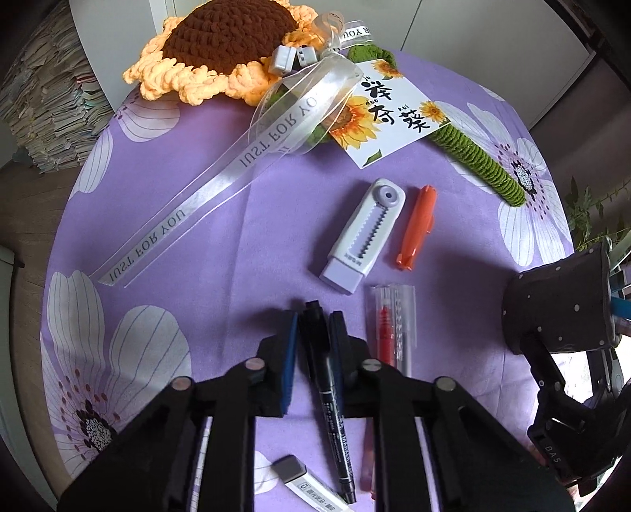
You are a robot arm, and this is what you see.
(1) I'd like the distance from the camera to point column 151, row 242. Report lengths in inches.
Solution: 5.0 inches.
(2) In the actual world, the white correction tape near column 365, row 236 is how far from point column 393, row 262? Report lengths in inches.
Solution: 1.1 inches.
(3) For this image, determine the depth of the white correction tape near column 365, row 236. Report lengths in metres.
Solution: 0.132 metres.
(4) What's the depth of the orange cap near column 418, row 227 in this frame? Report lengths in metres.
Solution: 0.143 metres.
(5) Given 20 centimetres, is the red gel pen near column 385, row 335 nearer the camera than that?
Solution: Yes.
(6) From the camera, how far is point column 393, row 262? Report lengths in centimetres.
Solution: 14.3 centimetres.
